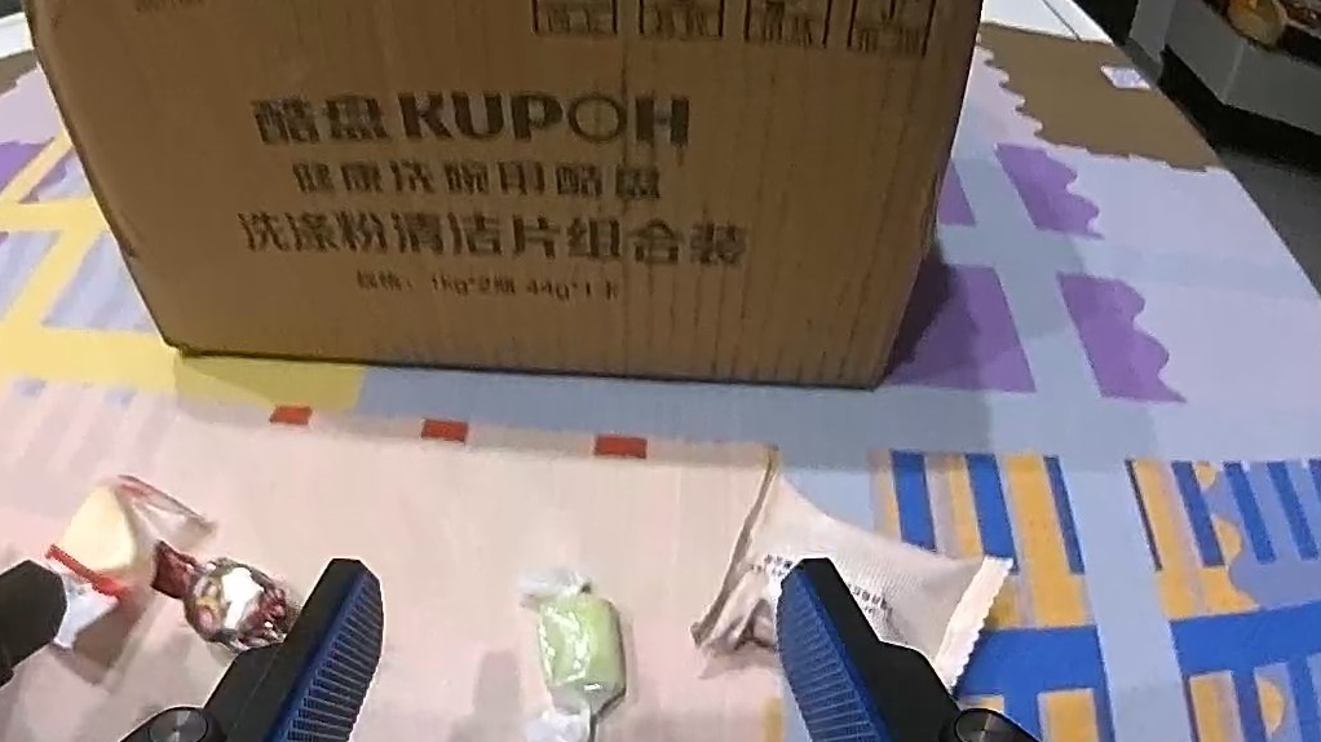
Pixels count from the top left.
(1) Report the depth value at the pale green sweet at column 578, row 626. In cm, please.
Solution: 17.2 centimetres
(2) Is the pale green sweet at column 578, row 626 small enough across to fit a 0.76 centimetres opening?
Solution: no
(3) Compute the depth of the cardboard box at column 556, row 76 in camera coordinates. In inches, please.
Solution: 6.3 inches
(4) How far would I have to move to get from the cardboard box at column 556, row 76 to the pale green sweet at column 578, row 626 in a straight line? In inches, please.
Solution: 4.7 inches
